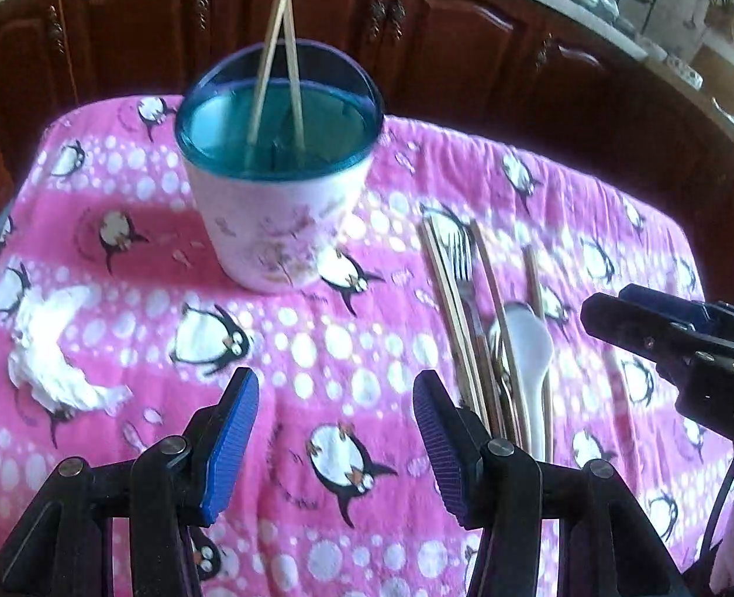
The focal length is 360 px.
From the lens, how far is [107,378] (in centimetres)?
18.2

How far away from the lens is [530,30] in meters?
0.659

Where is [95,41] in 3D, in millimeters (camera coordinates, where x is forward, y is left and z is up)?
(517, 644, 634)

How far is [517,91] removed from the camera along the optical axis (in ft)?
2.676

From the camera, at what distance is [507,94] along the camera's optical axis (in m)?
0.824

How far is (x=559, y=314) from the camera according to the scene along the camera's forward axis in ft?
0.981

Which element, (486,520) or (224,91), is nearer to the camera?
(486,520)

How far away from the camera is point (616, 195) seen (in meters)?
0.366

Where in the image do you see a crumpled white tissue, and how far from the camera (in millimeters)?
(47, 360), 150 millimeters

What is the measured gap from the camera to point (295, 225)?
0.618 ft

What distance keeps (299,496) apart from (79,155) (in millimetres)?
360

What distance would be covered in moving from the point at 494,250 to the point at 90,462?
36.2cm

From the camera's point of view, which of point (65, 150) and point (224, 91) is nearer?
point (224, 91)

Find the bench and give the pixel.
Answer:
[117,215]

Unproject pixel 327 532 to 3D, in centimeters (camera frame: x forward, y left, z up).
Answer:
(16.8, 1.9, -12.9)

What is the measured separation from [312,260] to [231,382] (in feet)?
0.445

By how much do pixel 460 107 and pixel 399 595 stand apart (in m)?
1.015

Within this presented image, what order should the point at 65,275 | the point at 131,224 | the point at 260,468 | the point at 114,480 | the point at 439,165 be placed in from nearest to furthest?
the point at 114,480, the point at 260,468, the point at 65,275, the point at 131,224, the point at 439,165

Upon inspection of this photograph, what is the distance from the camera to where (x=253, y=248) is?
0.203 m
